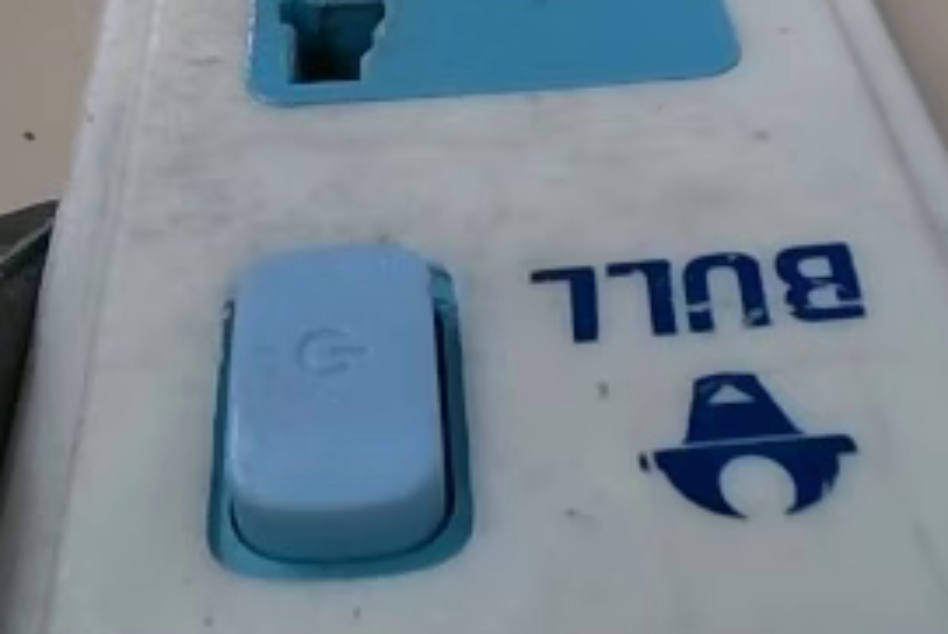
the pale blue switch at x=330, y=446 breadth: 1 cm.
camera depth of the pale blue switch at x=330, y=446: 7 cm.
